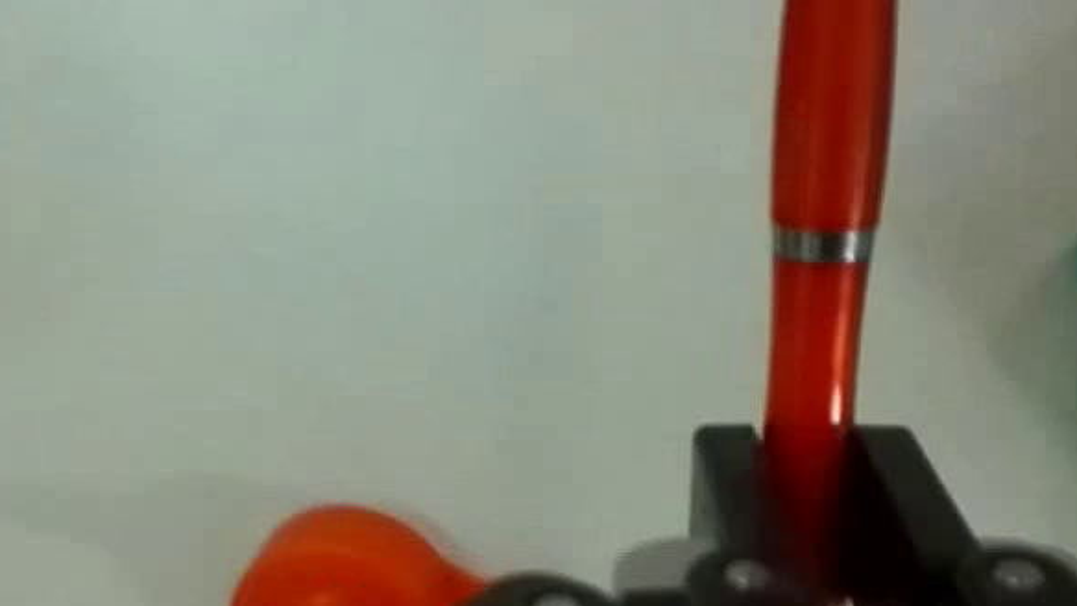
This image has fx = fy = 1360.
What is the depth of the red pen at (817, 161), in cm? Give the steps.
Real size ≈ 1.2 cm
Endpoints: (773, 159), (885, 166)
Apparent size = √((885 − 773)² + (166 − 159)²) = 112 px
Distance = focal length × real size ÷ apparent size = 1360 × 1.2 ÷ 112 = 14.6 cm
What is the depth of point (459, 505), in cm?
26.3
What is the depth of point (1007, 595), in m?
0.124
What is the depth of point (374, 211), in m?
0.239
